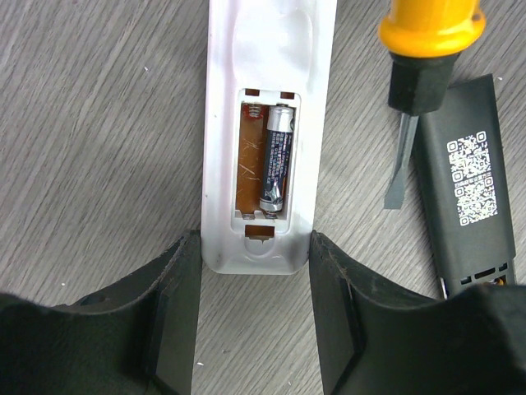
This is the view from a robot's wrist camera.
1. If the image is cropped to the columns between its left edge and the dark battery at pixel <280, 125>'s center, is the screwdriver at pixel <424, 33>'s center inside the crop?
No
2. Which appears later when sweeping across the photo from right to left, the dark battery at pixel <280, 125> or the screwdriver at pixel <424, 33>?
The dark battery
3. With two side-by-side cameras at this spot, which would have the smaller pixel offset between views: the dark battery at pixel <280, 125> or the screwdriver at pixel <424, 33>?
The dark battery
